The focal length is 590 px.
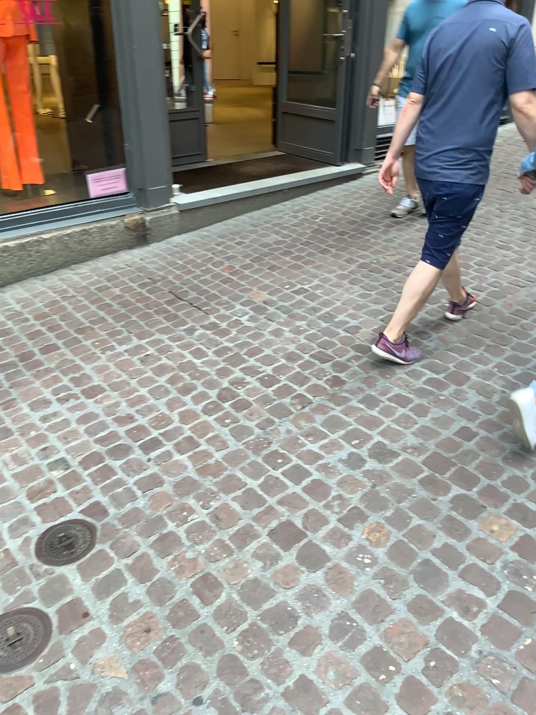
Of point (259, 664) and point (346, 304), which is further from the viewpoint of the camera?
point (346, 304)

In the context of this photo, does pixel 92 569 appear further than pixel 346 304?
No

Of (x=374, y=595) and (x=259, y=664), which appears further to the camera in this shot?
(x=374, y=595)

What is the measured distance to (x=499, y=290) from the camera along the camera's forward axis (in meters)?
3.46

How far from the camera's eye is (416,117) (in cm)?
260

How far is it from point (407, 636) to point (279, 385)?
4.30 ft

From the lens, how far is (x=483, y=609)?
1697 mm

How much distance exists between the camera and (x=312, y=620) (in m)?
1.69

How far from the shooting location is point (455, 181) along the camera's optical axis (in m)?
2.50

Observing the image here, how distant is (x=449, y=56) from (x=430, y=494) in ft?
5.65

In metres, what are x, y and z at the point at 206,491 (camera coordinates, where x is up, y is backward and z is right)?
(-0.52, -2.17, -0.22)

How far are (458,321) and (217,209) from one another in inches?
86.9

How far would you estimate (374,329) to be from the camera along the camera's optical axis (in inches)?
123

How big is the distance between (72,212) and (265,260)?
133cm

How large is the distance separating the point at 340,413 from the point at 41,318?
187 centimetres

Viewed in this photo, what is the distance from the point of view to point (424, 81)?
8.24 feet

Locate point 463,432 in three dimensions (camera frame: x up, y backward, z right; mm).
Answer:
(-332, -2373, 786)

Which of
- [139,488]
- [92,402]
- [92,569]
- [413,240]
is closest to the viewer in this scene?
[92,569]

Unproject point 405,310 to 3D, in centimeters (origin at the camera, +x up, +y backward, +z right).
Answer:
(19, -278, 64)

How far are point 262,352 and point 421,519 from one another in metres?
1.26

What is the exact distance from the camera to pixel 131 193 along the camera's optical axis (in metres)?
4.21

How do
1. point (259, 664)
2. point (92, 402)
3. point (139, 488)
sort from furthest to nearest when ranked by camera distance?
1. point (92, 402)
2. point (139, 488)
3. point (259, 664)

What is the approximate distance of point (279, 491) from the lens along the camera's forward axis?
2.16 m
